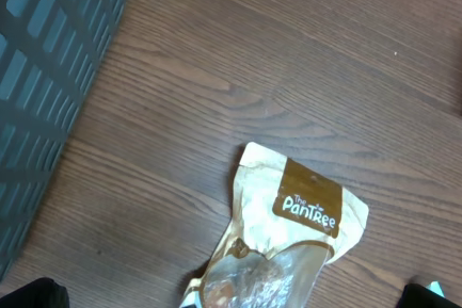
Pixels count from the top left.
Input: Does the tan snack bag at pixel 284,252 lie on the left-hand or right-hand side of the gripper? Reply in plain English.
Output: Measured against the claw, the tan snack bag at pixel 284,252 lies right.
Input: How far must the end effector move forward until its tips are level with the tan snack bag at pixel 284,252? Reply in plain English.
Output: For the fingertips to be even with the tan snack bag at pixel 284,252, the arm must advance 201mm.
